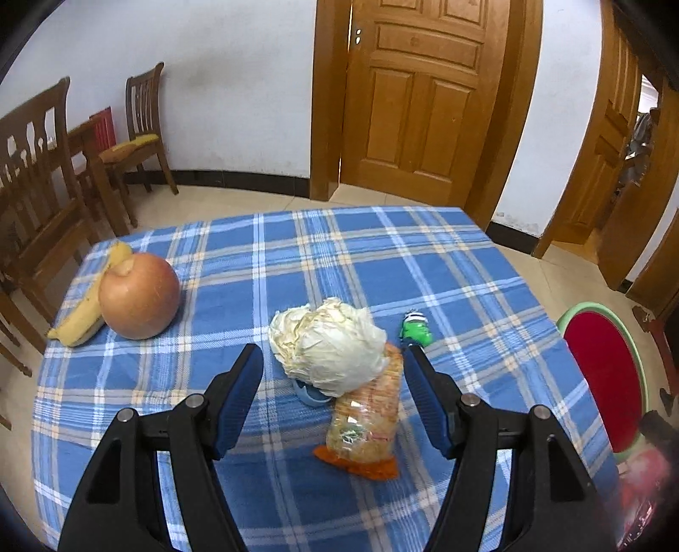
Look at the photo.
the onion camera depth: 14.7 centimeters
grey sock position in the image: no grey sock in view
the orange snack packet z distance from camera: 13.2 centimeters
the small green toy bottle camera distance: 18.1 centimeters
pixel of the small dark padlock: not found
